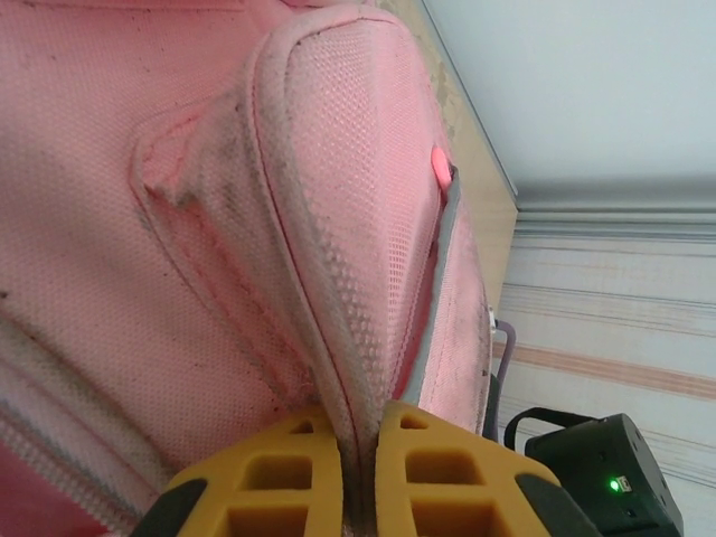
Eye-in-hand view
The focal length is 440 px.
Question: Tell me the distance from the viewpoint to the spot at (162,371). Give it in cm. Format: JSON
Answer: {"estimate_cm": 8.4}

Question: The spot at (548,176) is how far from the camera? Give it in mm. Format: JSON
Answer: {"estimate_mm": 762}

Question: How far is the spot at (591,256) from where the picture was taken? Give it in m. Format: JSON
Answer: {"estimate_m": 0.708}

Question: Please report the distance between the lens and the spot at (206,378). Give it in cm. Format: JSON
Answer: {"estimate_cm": 8.5}

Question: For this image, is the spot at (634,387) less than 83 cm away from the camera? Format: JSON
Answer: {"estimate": true}

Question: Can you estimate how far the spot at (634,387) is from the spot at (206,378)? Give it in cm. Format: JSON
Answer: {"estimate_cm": 69.0}

